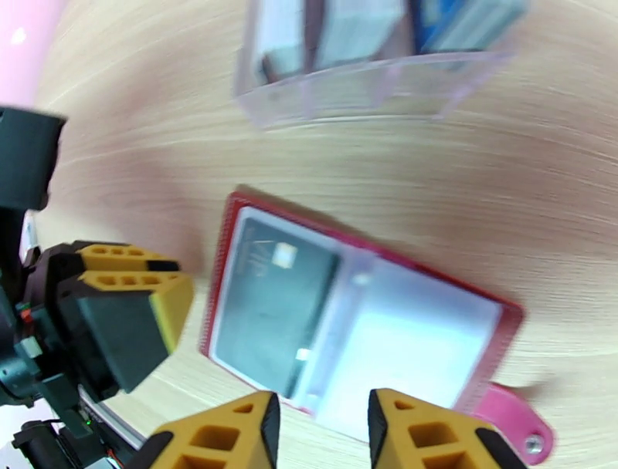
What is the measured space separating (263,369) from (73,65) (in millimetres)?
403

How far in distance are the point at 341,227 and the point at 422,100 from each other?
7.1 cm

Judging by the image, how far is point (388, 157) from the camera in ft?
0.460

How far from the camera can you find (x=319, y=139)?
0.151 metres

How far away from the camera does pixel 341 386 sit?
0.501 ft

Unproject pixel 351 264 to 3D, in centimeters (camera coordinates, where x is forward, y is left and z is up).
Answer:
(14.4, -1.4, -1.0)

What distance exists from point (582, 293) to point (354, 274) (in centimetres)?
11.3

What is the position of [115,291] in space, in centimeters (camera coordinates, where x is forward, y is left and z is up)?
(11.7, 8.7, -2.1)

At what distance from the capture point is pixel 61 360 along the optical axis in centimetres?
9.7

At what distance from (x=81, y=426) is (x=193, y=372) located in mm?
105

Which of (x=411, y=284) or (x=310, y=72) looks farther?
(x=411, y=284)

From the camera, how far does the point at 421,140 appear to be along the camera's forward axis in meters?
0.133

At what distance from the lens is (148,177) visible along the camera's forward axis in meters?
0.199

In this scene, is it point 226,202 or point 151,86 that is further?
point 151,86

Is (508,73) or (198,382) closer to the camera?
(508,73)

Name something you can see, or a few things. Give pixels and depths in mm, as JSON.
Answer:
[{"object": "open card holder", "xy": [503, 323], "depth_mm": 124}]

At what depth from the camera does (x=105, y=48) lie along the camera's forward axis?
222 mm

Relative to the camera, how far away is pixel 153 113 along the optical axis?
0.635ft
